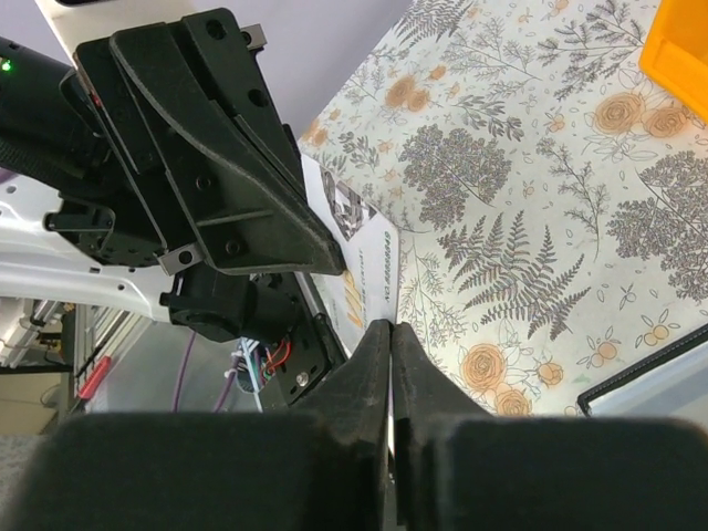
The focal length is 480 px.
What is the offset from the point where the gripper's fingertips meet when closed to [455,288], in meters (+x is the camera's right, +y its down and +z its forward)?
(0.081, 0.001, 0.285)

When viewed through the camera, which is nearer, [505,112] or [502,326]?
[502,326]

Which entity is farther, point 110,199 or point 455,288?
point 455,288

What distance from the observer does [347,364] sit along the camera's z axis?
0.343 ft

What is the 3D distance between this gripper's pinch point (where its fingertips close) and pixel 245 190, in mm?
85

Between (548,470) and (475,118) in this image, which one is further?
(475,118)

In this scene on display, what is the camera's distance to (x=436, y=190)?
0.49 metres

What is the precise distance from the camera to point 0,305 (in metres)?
1.29

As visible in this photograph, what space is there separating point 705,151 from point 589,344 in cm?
16.3

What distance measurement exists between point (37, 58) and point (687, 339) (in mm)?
404

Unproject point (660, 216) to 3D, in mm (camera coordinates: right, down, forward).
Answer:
(224, -36, 330)

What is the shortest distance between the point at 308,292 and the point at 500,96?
30.7 centimetres

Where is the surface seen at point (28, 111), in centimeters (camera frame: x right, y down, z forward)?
(-15.8, -7.5, 24.7)

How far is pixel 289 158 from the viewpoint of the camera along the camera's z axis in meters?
0.18

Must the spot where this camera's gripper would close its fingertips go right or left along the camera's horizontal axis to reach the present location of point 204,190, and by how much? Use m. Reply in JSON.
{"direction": "left", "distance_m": 0.074}

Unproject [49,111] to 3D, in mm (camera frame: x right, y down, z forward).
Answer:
(-151, -77, 251)

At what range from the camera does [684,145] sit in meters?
0.34

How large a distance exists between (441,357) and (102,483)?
40.4cm

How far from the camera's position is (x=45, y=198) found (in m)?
0.34

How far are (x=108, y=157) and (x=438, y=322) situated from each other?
28.7 centimetres

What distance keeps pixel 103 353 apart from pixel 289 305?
1.887 feet

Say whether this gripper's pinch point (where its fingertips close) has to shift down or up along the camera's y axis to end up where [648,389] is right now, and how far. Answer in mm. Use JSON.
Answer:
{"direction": "down", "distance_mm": 61}

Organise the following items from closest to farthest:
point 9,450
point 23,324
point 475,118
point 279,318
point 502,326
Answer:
point 502,326 < point 475,118 < point 279,318 < point 23,324 < point 9,450

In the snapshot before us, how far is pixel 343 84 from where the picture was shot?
741 mm

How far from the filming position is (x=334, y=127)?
669mm

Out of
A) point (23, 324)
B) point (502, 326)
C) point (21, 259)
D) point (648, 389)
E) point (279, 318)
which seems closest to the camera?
point (648, 389)

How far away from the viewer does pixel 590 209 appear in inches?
14.54
